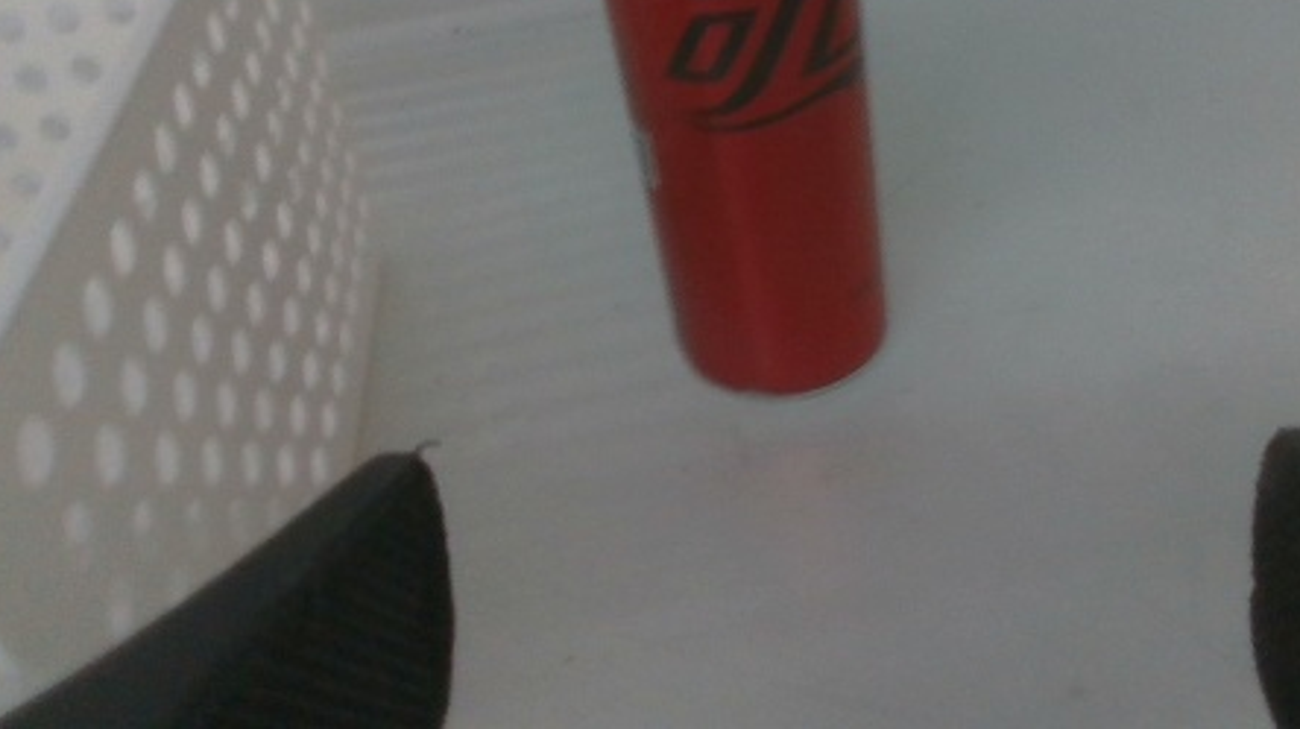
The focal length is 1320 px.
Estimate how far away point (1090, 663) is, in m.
0.267
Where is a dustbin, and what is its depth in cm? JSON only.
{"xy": [103, 232], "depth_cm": 19.2}
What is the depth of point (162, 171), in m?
0.218
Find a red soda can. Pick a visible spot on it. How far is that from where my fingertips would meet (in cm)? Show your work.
Where the fingertips would meet: pixel (859, 526), depth ≈ 11.9 cm
Red soda can: pixel (739, 77), depth ≈ 27.4 cm
Ahead = object depth - fingertip depth = 27.4 - 11.9 = 15.5 cm
Right of the fingertips ≈ -2.0 cm
Down from the fingertips ≈ -5.6 cm
Straight-line distance = √(ahead² + right² + down²) = √(15.5² + (-2.0)² + (-5.6)²) = 16.6 cm
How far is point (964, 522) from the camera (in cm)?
29.9
